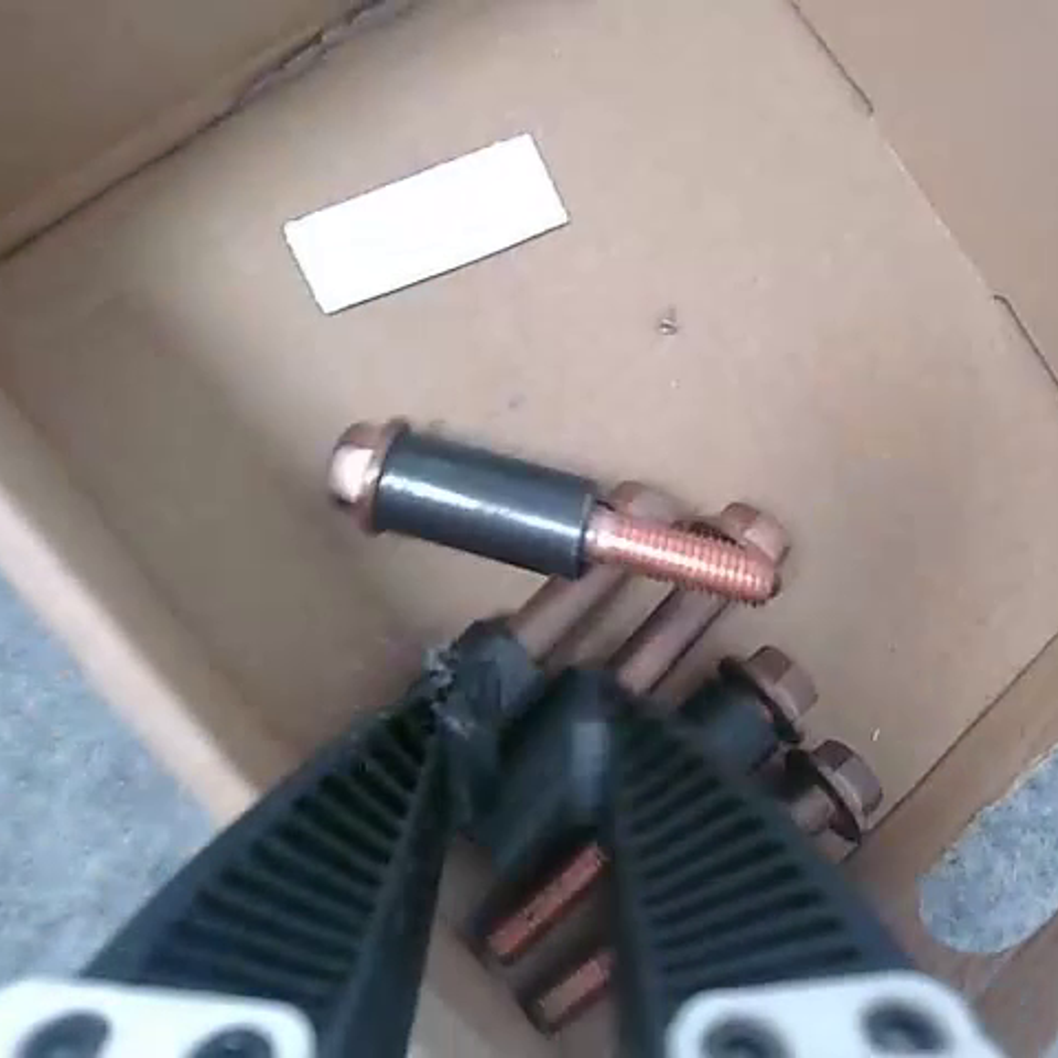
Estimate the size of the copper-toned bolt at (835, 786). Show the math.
True span ≈ 1.7 cm
Edge pixels: (831, 741), (840, 835)
Span in the image = √((840 - 831)² + (835 - 741)²) = 94 px
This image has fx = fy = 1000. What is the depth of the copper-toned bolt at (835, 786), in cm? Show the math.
Depth = focal length · true span / span in the image = 1000 · 1.7 / 94 = 18.1 cm
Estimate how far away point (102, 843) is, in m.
0.16
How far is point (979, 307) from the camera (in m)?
0.22
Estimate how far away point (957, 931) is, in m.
0.21
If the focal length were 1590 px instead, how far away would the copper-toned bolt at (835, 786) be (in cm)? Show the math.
Depth = focal length · true span / span in the image = 1590 · 1.7 / 94 = 28.8 cm
